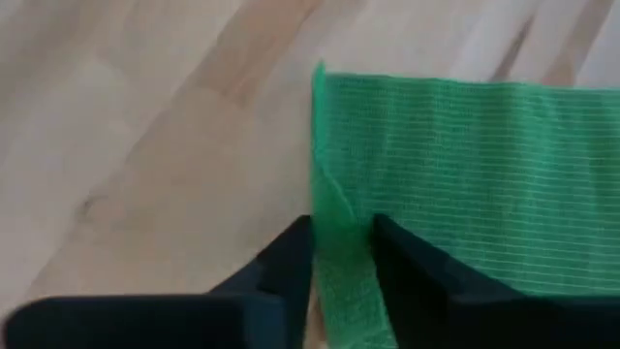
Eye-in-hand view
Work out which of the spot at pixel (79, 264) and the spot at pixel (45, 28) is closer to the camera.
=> spot at pixel (79, 264)
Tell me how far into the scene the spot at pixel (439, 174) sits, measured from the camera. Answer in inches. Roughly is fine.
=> 4
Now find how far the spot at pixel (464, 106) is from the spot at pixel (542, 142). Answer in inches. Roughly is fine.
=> 1
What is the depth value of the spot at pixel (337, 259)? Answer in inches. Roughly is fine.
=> 4
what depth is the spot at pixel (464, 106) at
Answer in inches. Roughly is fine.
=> 5
